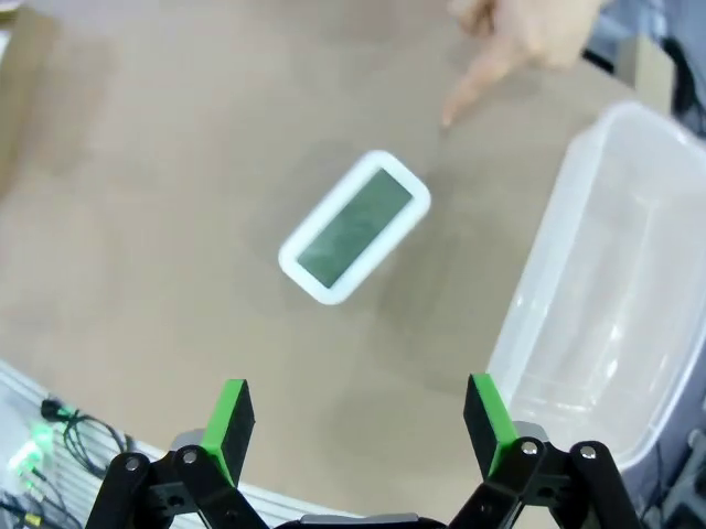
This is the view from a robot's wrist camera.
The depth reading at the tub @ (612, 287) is 38.5 centimetres.
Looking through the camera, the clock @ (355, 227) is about 33.6 centimetres away.
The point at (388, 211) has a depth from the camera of 33.4 centimetres.
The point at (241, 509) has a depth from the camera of 7.9 centimetres.
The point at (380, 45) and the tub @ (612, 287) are 36.1 centimetres apart.
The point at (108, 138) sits 37.0 centimetres from the camera.
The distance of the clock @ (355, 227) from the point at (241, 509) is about 27.5 centimetres.
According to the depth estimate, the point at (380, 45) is 35.6 centimetres from the camera.
